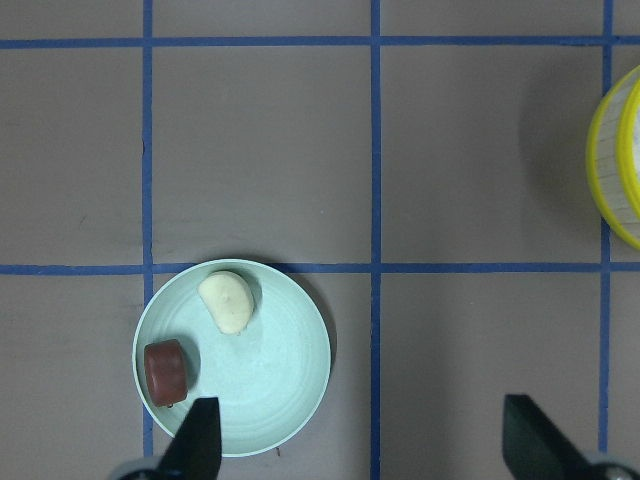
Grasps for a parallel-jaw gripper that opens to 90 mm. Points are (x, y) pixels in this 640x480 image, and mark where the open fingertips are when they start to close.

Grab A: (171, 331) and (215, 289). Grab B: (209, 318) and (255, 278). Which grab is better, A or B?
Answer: B

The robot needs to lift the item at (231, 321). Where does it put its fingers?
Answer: [[206, 314], [260, 282]]

